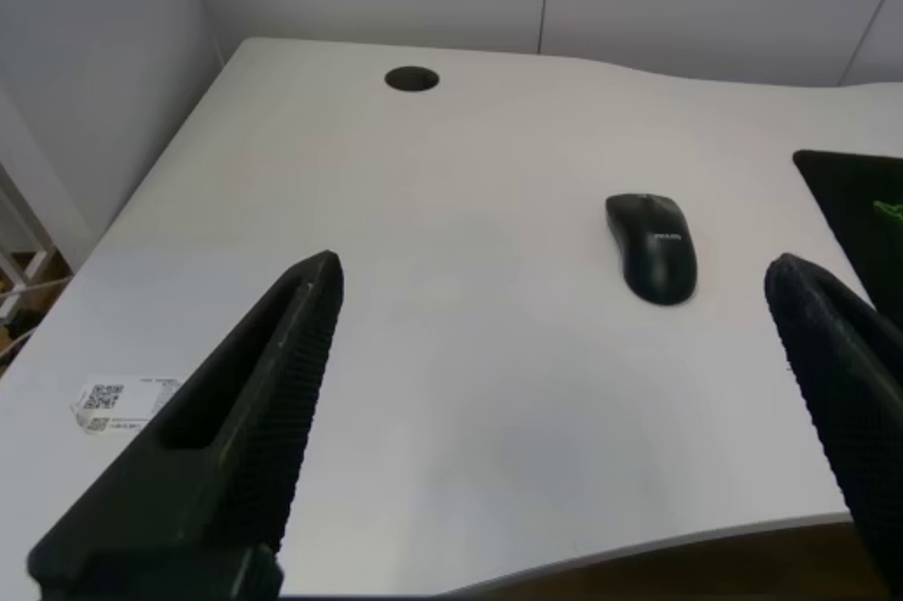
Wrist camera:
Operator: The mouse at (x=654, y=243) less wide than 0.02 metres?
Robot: no
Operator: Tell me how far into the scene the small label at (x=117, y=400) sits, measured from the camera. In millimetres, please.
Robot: 322 millimetres
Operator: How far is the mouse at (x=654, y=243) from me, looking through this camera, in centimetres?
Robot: 41.1 centimetres
